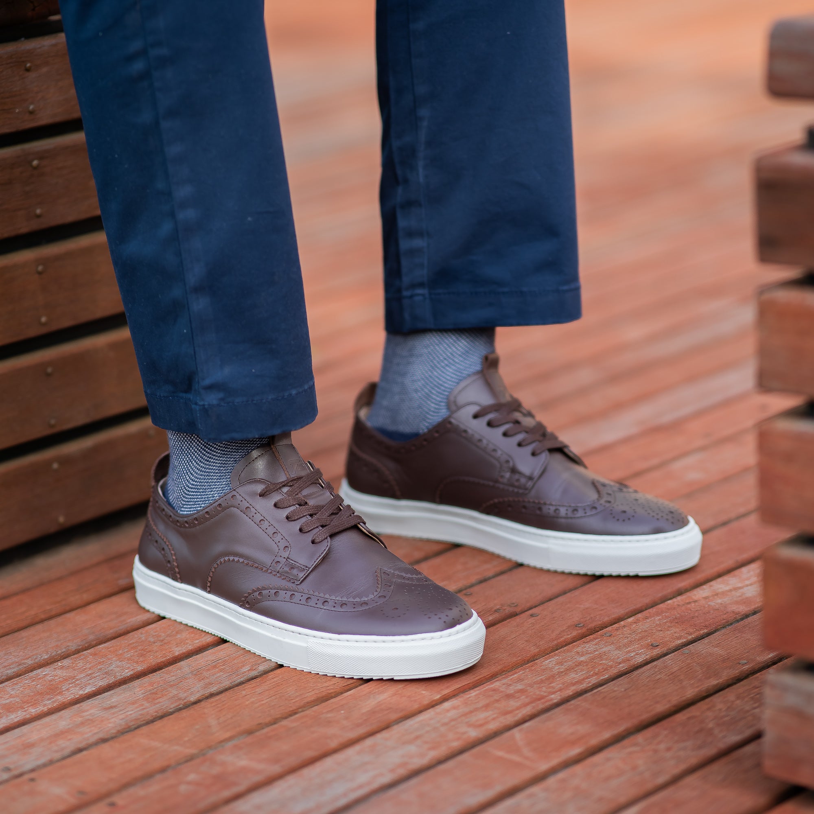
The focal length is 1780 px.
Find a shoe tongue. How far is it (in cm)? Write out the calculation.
Location: (271, 462)
Opposite edges: (232, 474), (298, 452)
Size in pixels = sqrt((298 - 232)**2 + (474 - 452)**2) = 70 px
Actual size ~ 5.1 cm
Depth = focal length * actual size / size in pixels = 1780 * 5.1 / 70 = 129.7 cm
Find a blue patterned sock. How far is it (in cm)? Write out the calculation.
Location: (424, 377)
Opposite edges: (375, 427), (492, 328)
Size in pixels = sqrt((492 - 375)**2 + (427 - 328)**2) = 153 px
Actual size ~ 12.2 cm
Depth = focal length * actual size / size in pixels = 1780 * 12.2 / 153 = 141.9 cm
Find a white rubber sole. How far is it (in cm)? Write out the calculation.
Location: (530, 539)
Opposite edges: (342, 495), (696, 561)
Size in pixels = sqrt((696 - 342)**2 + (561 - 495)**2) = 360 px
Actual size ~ 27.8 cm
Depth = focal length * actual size / size in pixels = 1780 * 27.8 / 360 = 137.5 cm
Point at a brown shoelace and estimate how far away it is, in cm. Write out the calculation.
Location: (315, 513)
Opposite edges: (268, 483), (351, 527)
Size in pixels = sqrt((351 - 268)**2 + (527 - 483)**2) = 94 px
Actual size ~ 6.7 cm
Depth = focal length * actual size / size in pixels = 1780 * 6.7 / 94 = 126.9 cm
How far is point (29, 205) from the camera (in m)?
1.408
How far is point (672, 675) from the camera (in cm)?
121.8
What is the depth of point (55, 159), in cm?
141.2
